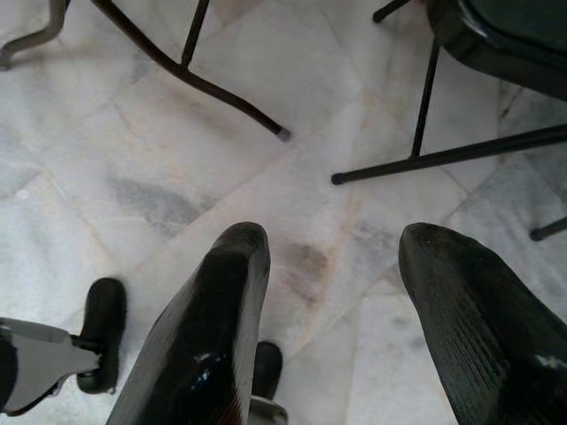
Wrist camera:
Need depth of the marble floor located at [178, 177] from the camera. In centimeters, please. Somewhere near 70.7 centimeters.
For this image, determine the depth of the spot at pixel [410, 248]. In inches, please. The camera is 3.6 inches from the spot at pixel [410, 248].
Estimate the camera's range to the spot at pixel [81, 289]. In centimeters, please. 65.8 centimeters.
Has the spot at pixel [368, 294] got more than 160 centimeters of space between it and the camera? nope
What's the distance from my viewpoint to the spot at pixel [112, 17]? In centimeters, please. It's about 50.6 centimeters away.
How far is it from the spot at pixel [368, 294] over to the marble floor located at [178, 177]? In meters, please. Roughly 0.432 meters in a straight line.
